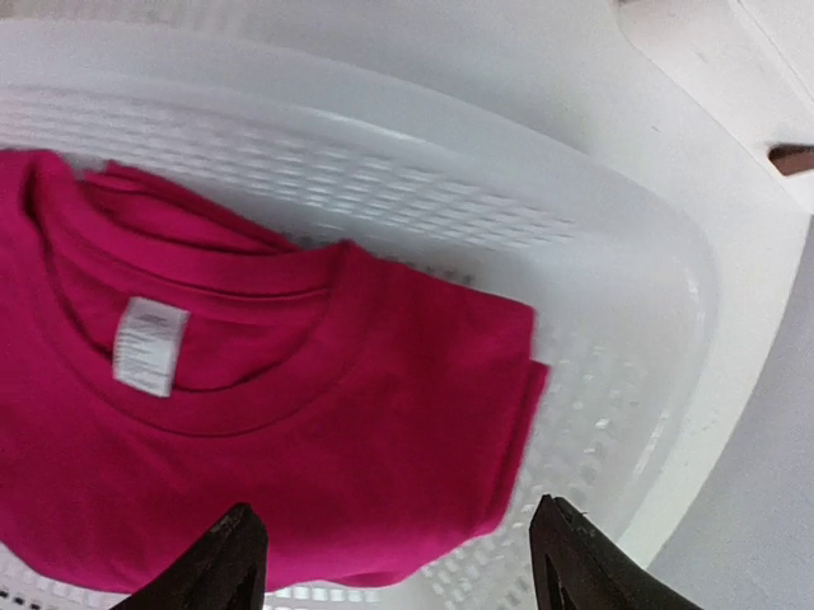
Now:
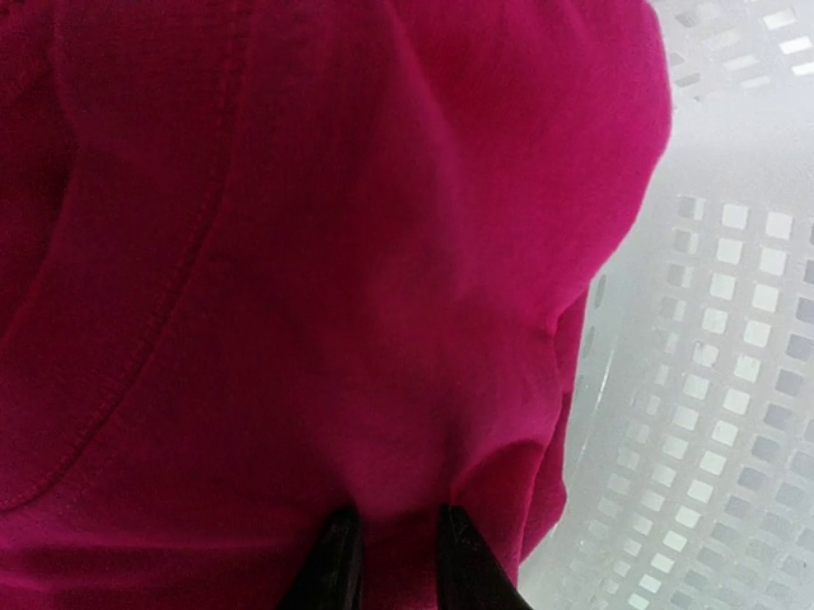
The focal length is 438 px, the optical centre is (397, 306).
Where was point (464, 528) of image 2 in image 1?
on the gripper
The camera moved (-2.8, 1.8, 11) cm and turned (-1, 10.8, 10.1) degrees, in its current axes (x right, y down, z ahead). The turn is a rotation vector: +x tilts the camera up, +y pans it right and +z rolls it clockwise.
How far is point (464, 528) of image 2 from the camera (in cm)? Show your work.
In image 1: it moves with the camera, so can't triangulate
Depth ≈ 8.1 cm
